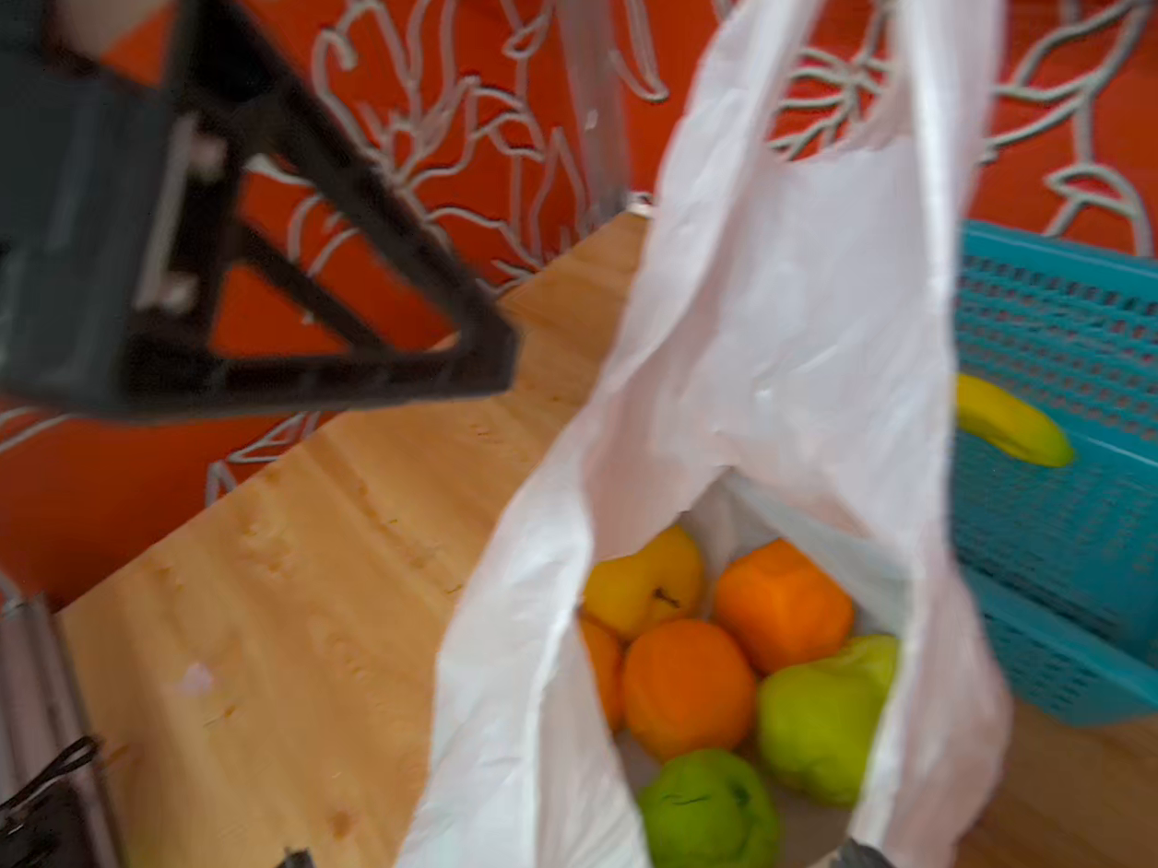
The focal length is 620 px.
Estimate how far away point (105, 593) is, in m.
0.542
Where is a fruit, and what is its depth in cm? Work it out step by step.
Position in the image: (714, 700)
Opposite edges: (621, 698), (754, 676)
Size in the image = √((754 - 621)² + (698 - 676)²) = 135 px
True size ≈ 7.3 cm
Distance = focal length · true size / size in the image = 620 · 7.3 / 135 = 33.5 cm
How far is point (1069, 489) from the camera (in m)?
0.403
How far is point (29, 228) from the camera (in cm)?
9.0
